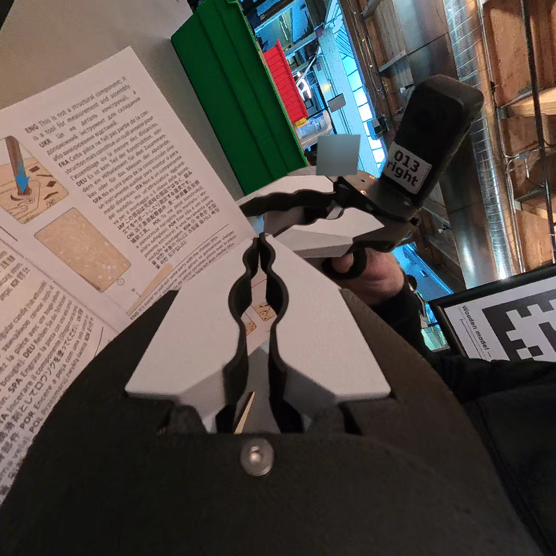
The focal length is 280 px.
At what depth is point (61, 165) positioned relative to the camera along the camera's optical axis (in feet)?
0.387

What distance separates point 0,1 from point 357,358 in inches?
7.40

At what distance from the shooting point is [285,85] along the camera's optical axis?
5.085 feet

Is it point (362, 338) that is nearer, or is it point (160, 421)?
point (160, 421)

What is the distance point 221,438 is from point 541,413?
1.238ft

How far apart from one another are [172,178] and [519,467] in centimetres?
36.5

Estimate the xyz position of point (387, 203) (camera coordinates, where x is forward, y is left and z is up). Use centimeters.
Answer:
(22.2, -8.5, 6.0)

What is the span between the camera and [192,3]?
3.208m

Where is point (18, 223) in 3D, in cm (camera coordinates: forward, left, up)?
(9.9, 10.2, 2.2)

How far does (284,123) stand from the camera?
365 millimetres

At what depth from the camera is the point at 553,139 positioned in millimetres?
3265

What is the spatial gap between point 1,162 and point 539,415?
1.481 feet

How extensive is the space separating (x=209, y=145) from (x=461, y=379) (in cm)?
46.8

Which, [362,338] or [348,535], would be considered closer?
[348,535]

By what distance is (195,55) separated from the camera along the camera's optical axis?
35.6cm

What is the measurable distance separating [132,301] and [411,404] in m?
0.125

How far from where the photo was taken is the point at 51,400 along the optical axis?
0.092m

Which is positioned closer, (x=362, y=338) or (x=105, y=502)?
(x=105, y=502)

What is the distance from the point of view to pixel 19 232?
0.098 m

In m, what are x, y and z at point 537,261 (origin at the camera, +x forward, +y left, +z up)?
(4.221, -3.661, 0.266)

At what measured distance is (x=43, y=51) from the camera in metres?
0.139
